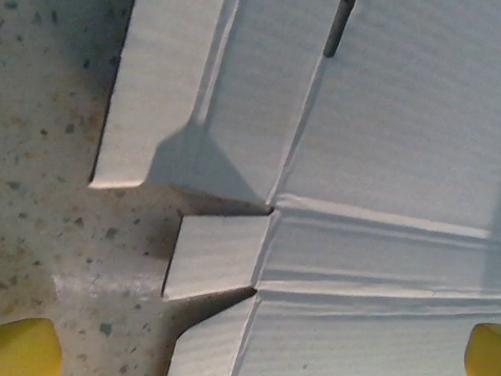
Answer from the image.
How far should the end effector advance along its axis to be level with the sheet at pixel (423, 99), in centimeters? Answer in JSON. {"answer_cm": 6.7}
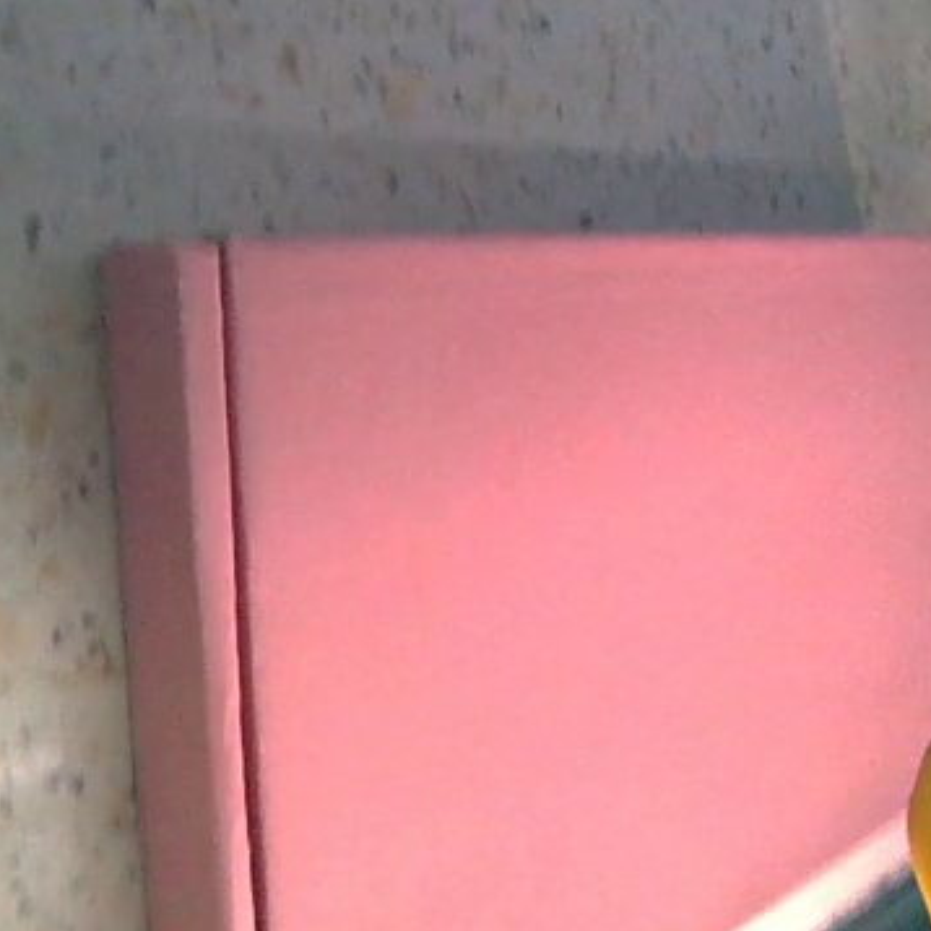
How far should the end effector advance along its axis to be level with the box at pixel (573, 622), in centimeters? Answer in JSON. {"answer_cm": 5.8}
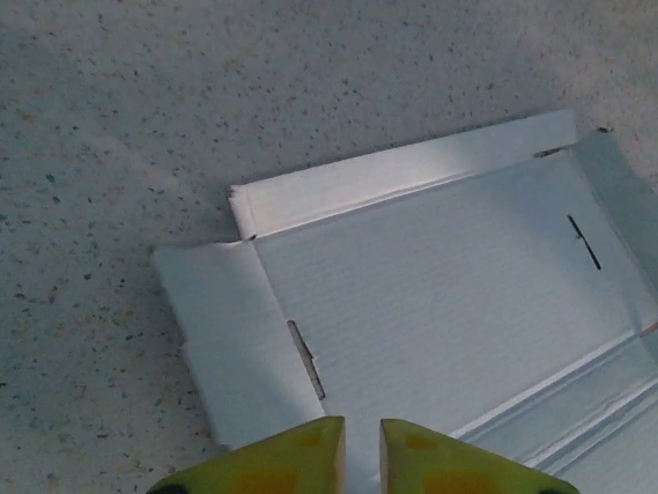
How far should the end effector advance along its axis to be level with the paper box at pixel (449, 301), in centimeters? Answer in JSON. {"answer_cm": 14.4}
